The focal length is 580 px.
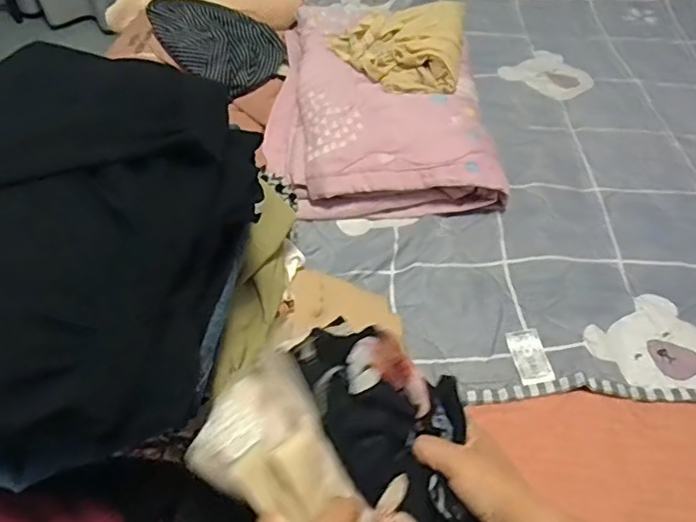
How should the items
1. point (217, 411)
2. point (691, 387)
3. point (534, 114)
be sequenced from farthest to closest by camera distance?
point (534, 114) → point (691, 387) → point (217, 411)

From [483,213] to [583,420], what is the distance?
0.327 meters

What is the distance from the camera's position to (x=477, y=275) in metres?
0.821

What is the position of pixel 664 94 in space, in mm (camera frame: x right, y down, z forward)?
(595, -313, 1095)

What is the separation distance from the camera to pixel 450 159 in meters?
0.842

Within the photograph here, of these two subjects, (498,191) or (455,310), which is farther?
(498,191)

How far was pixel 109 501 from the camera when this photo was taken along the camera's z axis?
546 millimetres

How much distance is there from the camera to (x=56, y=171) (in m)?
0.403

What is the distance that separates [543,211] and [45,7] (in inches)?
83.52

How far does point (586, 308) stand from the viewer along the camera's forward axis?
2.516ft

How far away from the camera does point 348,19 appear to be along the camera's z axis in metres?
1.033

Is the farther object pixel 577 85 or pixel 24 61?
pixel 577 85

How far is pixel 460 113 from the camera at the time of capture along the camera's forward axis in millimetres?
890

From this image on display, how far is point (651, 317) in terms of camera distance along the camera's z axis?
0.781 meters

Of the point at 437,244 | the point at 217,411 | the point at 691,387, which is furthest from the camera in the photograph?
the point at 437,244

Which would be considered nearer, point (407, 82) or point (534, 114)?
point (407, 82)

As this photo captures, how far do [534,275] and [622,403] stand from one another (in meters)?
0.192

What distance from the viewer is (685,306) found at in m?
0.793

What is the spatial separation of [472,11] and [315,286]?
0.895 m

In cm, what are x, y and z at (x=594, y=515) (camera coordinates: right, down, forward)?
(25.7, 26.4, 63.1)

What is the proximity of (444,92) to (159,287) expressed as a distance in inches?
24.84

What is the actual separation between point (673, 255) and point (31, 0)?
233.0 cm

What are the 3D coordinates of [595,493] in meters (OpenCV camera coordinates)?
(0.263, 0.246, 0.640)
